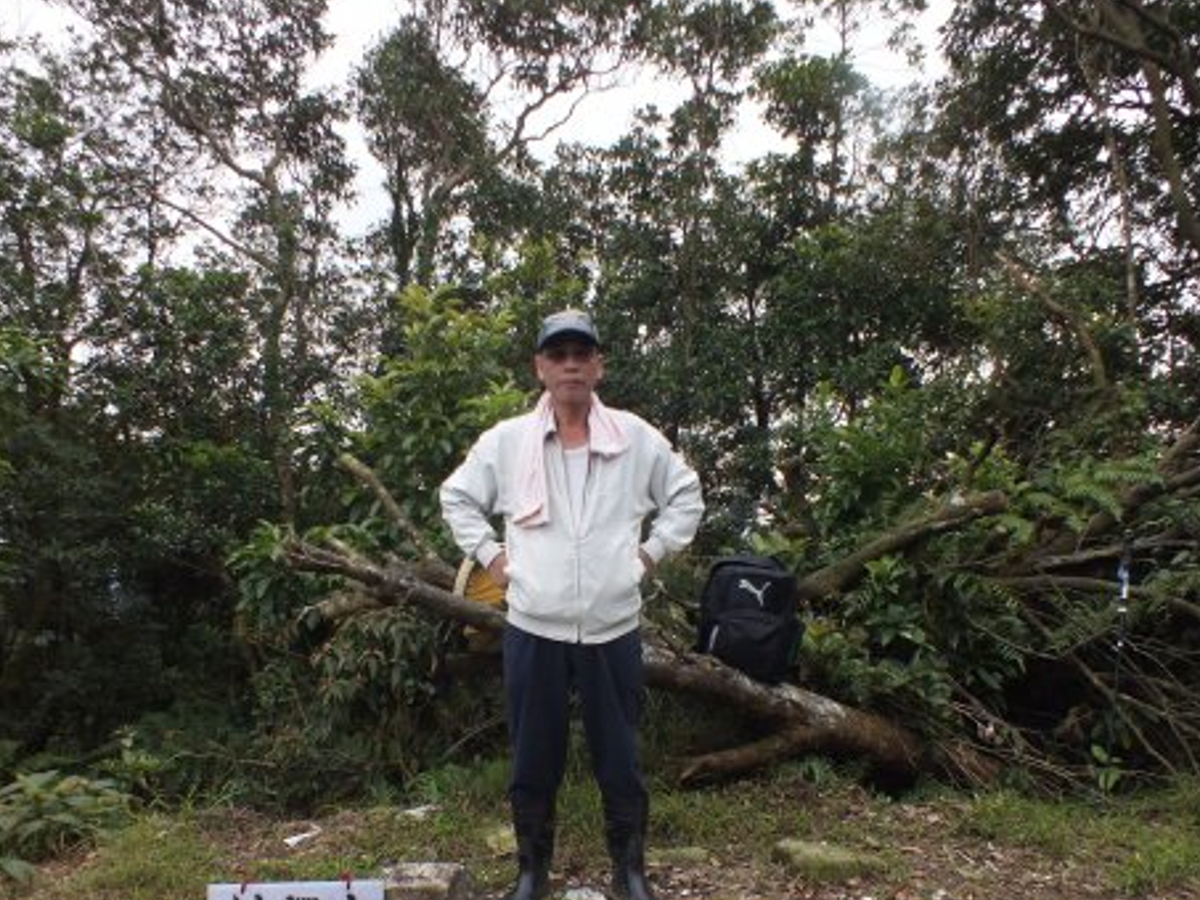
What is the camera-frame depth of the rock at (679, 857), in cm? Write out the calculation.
Opposite edges: (649, 858), (710, 854)
Physical size parallel to the image plane: about 23.1 cm
Size in pixels = sqrt((710 - 649)^2 + (858 - 854)^2) = 61 px
Focal length: about 940 px
Distance from the camera = focal length * physical size / size in pixels = 940 * 23.1 / 61 = 356.0 cm
